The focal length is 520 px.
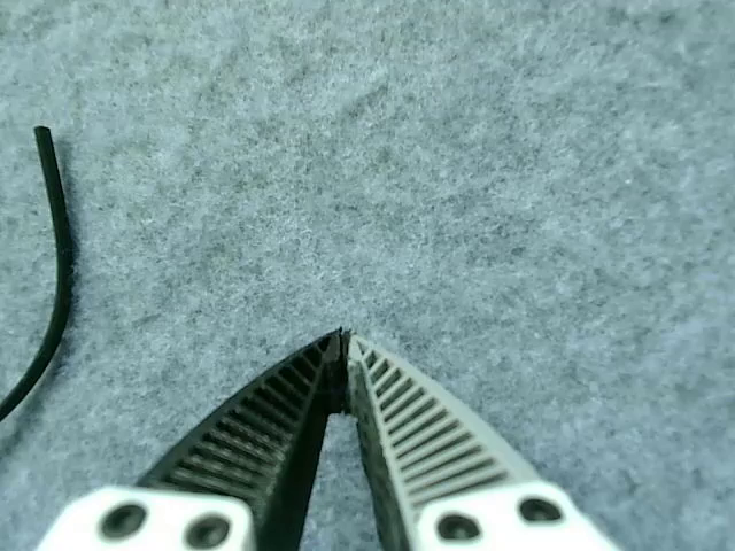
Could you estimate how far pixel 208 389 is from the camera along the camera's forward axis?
0.442 ft

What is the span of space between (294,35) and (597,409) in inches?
4.55

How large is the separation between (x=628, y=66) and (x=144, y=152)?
0.12 m

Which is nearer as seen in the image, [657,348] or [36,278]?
[657,348]

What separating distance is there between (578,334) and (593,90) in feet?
0.18

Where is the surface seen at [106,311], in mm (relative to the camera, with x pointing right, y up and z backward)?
(-71, -10, -140)

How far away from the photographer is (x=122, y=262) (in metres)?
0.14

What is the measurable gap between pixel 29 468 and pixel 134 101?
0.10m

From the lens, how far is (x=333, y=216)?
129mm

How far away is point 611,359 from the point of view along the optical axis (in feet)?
0.38

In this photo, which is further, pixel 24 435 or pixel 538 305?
pixel 24 435

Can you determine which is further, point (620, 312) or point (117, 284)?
point (117, 284)

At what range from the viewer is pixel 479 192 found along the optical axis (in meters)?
0.12

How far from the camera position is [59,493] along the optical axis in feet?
0.46

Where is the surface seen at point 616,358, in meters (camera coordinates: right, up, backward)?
(0.056, -0.018, -0.117)

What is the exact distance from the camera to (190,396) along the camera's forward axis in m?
0.14

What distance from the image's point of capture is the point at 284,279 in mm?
131

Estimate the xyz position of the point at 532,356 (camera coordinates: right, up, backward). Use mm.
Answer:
(38, -18, -119)

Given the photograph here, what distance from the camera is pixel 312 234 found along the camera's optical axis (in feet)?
0.43

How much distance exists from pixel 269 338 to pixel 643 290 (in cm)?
8.9

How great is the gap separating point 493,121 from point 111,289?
0.11 metres
